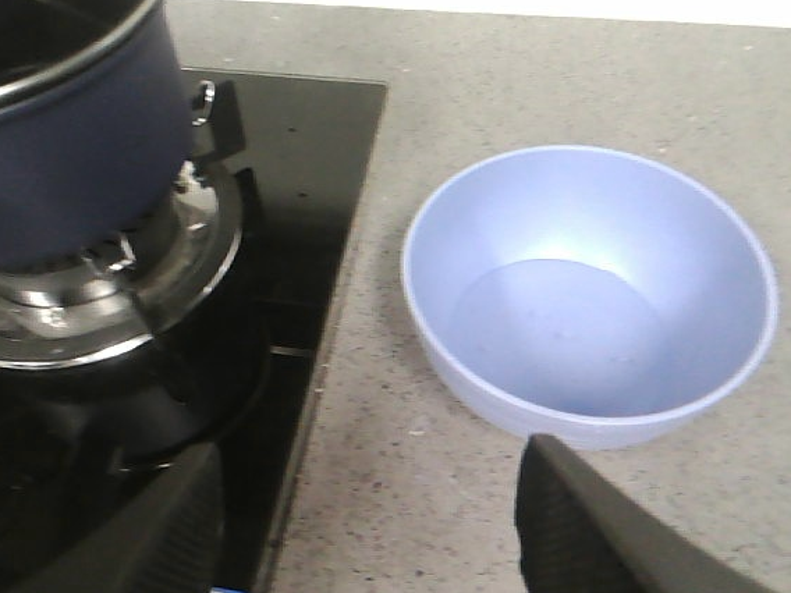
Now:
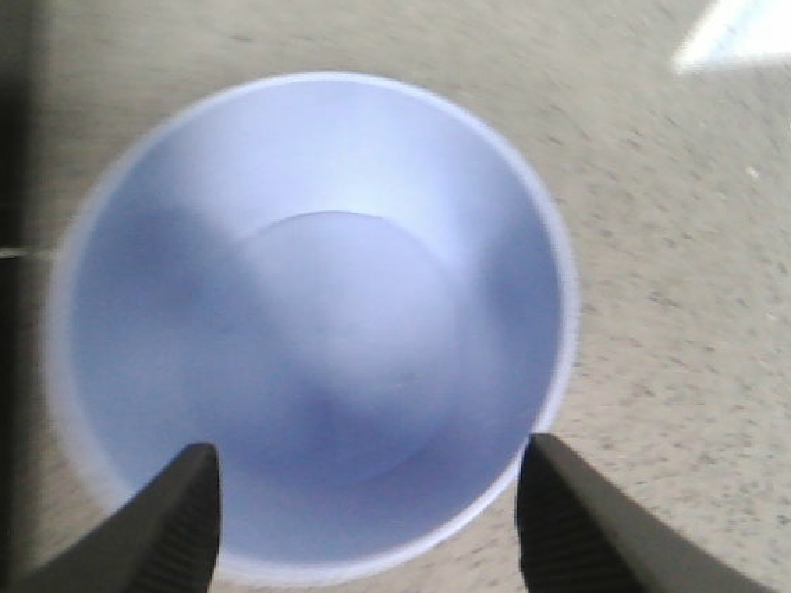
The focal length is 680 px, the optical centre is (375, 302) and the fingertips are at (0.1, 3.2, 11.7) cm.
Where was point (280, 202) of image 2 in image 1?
[530, 245]
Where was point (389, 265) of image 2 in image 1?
[607, 302]
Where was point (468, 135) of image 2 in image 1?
[701, 200]
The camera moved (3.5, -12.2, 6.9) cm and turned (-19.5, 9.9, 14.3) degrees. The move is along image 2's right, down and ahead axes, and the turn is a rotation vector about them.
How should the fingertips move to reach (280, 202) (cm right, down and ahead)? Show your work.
Match in image 1: (530, 245)
Lens distortion: small
Without the rotation = (530, 245) rotated by (19.5, -9.9, -14.3) degrees = (369, -25)
Parallax in y = -25 - 202 = -227 px
Pixels from centre = -25 - 302 = -327 px
Depth = (focal length * move down - pixels from centre * move ahead) / parallax = (680 * (-12.2) - (-327) * 6.9) / (-227) = (-8296 - (-2256.3)) / (-227) = -6039.7 / (-227) = 26.6 cm
Right of the camera = (x - centre x) * depth / focal length = (280 - 375) * 26.6 / 680 = -3.7 cm
Down from the camera = (y - centre y) * depth / focal length = (202 - 302) * 26.6 / 680 = -3.9 cm
From the fingertips = (right, down, depth) - fingertips = (-3.7, -3.9, 26.6) - (0.1, 3.2, 11.7) = (-3.8, -7.1, 14.9) cm
Between the fingers? no
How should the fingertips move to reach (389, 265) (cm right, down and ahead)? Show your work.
Match in image 1: (607, 302)
Lens distortion: small
Without the rotation = (607, 302) rotated by (19.5, -9.9, -14.3) degrees = (457, 22)
Parallax in y = 22 - 265 = -243 px
Pixels from centre = 22 - 302 = -280 px
Depth = (focal length * move down - pixels from centre * move ahead) / parallax = (680 * (-12.2) - (-280) * 6.9) / (-243) = (-8296 - (-1932)) / (-243) = -6364 / (-243) = 26.2 cm
Right of the camera = (x - centre x) * depth / focal length = (389 - 375) * 26.2 / 680 = 0.5 cm
Down from the camera = (y - centre y) * depth / focal length = (265 - 302) * 26.2 / 680 = -1.4 cm
From the fingertips = (right, down, depth) - fingertips = (0.5, -1.4, 26.2) - (0.1, 3.2, 11.7) = (0.4, -4.6, 14.5) cm
Between the fingers? no
